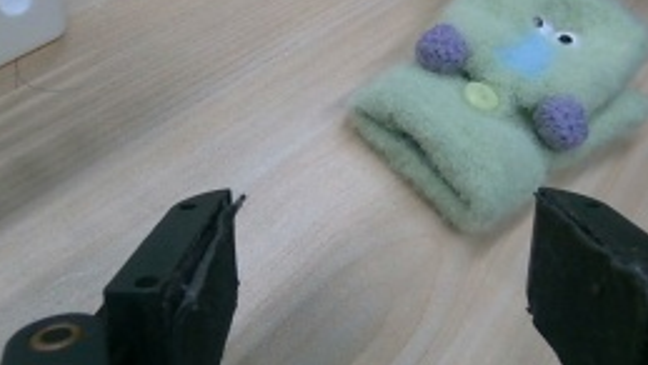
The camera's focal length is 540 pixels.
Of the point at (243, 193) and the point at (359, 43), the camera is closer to the point at (243, 193).
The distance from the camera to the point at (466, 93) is 0.162 m.
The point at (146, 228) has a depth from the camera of 0.139 m.
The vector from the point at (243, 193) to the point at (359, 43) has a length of 0.075 m.
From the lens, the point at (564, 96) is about 0.163 m away.
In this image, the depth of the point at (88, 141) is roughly 0.148 m.
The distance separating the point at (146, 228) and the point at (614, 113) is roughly 0.152 m.
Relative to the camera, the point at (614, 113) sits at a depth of 0.179 m.
